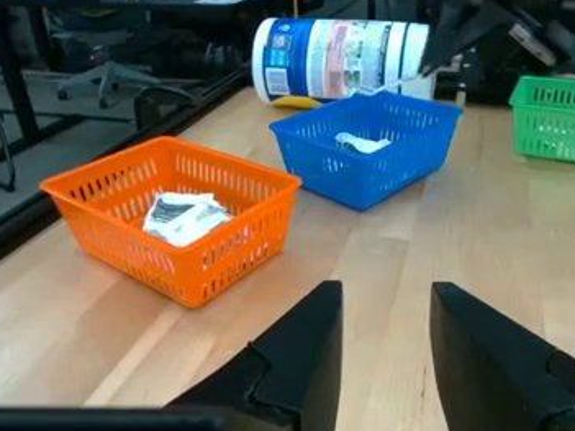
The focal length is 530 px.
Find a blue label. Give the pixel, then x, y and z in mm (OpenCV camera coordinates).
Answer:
(336,59), at (58, -180, 610)

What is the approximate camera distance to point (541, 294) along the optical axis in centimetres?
33.2

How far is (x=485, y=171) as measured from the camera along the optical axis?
0.499 meters

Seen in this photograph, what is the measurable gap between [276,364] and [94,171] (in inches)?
14.57

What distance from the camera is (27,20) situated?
3709mm

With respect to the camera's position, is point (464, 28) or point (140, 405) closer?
point (140, 405)

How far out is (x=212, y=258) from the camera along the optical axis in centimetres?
33.2

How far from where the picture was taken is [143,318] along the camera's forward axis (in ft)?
1.101

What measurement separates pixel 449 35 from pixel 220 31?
1.804 meters

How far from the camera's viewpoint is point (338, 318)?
8.8cm

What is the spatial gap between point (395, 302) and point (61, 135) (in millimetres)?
3361

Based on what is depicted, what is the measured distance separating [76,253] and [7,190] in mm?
2552

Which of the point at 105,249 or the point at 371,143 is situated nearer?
the point at 105,249

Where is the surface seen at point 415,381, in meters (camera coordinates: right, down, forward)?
(0.068, 0.088, 0.275)

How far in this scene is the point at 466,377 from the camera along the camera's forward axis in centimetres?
8.0

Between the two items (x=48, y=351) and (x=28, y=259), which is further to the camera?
(x=28, y=259)

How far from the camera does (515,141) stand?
0.522 meters

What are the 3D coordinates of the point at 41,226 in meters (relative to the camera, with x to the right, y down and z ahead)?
(-0.192, 0.009, 0.438)
